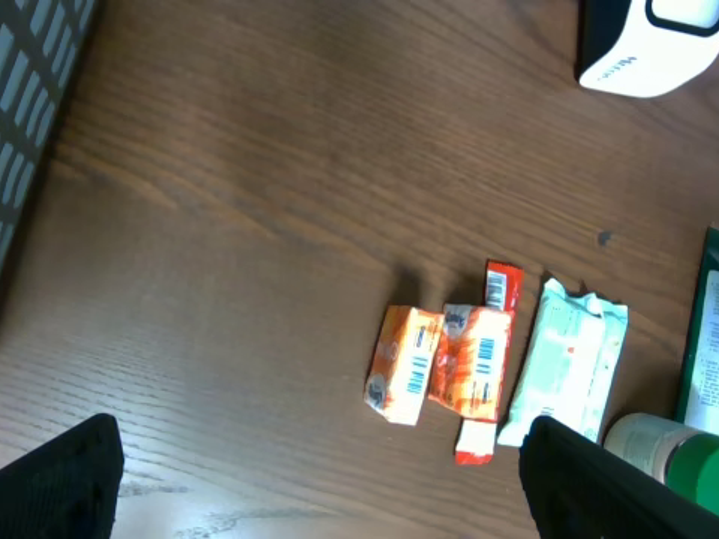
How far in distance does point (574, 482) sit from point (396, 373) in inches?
9.38

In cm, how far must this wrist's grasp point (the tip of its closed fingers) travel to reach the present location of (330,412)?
26.8

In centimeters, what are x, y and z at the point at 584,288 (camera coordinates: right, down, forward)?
(18.7, 1.6, 42.2)

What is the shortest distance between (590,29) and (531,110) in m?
0.081

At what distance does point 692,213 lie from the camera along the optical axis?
45.9 cm

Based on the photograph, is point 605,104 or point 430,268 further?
point 605,104

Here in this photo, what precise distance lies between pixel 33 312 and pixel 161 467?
133 millimetres

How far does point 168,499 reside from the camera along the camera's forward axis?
0.318 m

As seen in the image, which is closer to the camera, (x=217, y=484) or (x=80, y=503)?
(x=80, y=503)

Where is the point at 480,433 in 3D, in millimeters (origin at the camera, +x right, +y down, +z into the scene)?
(91, 125, 379)

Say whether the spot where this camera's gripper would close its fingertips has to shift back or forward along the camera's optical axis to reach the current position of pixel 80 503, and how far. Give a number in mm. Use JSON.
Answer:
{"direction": "back", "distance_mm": 18}

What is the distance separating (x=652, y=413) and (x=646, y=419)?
0.037 meters

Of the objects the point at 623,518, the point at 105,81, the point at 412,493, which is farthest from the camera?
the point at 412,493

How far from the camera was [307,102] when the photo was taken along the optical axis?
35.5 centimetres

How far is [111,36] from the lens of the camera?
0.315 m

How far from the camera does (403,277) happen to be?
37.4 cm

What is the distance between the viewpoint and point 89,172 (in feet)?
1.012

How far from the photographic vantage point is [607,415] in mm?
426

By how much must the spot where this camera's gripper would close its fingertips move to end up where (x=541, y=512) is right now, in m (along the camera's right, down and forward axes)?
(0.042, 0.010, -0.004)

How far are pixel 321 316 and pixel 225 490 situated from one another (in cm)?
13.8

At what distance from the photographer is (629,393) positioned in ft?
1.422

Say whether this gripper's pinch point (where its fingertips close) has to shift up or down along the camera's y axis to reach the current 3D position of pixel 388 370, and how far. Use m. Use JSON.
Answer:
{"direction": "down", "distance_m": 0.033}

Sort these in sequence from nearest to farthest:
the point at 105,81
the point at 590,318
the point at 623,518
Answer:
the point at 623,518 → the point at 105,81 → the point at 590,318

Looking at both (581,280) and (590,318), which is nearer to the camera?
(590,318)

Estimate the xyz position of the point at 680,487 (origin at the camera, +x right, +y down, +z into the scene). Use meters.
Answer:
(0.222, 0.152, 0.355)

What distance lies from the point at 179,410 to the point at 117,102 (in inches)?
8.41

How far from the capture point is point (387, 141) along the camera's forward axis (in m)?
0.373
